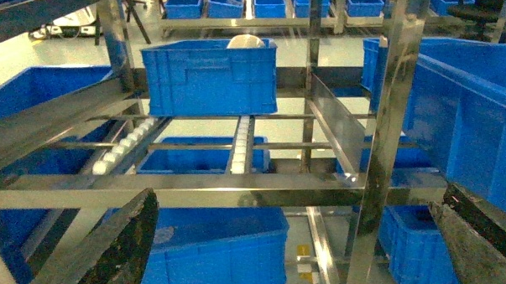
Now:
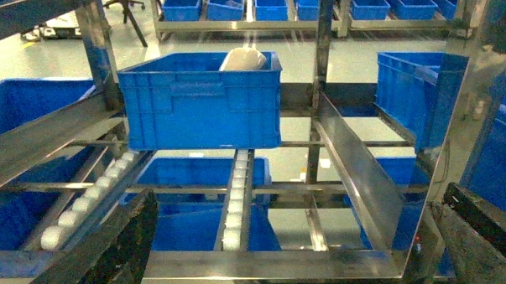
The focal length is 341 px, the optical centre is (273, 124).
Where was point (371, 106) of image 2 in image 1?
[358, 87]
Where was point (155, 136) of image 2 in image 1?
[172, 104]
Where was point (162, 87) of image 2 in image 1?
[178, 62]
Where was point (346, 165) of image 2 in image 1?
[333, 130]
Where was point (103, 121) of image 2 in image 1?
[121, 101]
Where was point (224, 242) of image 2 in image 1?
[232, 170]
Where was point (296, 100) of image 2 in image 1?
[291, 83]
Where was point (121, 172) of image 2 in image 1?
[145, 132]
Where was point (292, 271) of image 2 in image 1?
[283, 185]
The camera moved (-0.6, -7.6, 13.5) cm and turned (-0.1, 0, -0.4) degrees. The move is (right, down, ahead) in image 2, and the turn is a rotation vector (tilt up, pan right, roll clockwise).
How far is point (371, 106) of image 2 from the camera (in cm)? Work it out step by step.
In image 1: (358, 87)
Lens distortion: small
Without the rotation = (358, 87) rotated by (0.1, 0, 0.4) degrees = (358, 87)
Disparity in y = 87 − 106 = -19 px
Pixels from centre = 87 − 124 = -37 px
Depth = (focal length × move down − pixels from centre × move ahead) ÷ disparity = (341 × (-7.6) − (-37) × 13.5) ÷ (-19) = (-2591.6 − (-499.5)) ÷ (-19) = -2092.1 ÷ (-19) = 110.1 cm
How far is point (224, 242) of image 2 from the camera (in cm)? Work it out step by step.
In image 1: (232, 170)
Lens distortion: small
Without the rotation = (232, 170) rotated by (0.1, 0, 0.4) degrees = (232, 169)
Disparity in y = 169 − 242 = -73 px
Pixels from centre = 169 − 124 = 45 px
Depth = (focal length × move down − pixels from centre × move ahead) ÷ disparity = (341 × (-7.6) − 45 × 13.5) ÷ (-73) = (-2591.6 − 607.5) ÷ (-73) = -3199.1 ÷ (-73) = 43.8 cm
